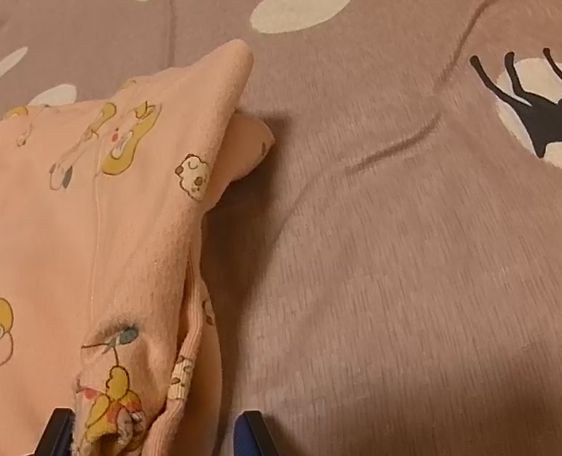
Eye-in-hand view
(1) camera distance: the spot at (293, 356) less than the spot at (322, 102)?
Solution: Yes.
(2) camera distance: the spot at (81, 411) less than the spot at (202, 121)?
Solution: Yes.
(3) What's the range from the camera to the spot at (263, 333)? Report lengths in millimetres. Digits only.
Solution: 134
